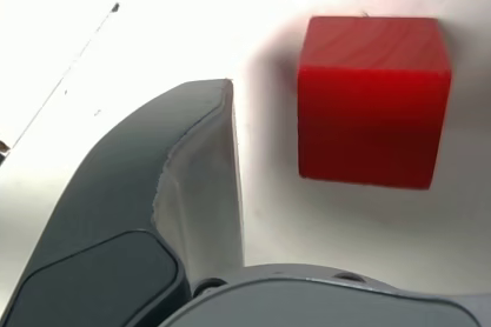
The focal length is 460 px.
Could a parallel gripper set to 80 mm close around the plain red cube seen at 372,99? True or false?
True
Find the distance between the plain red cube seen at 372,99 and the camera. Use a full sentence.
From where the picture was taken, the plain red cube seen at 372,99 is about 12.4 cm away.
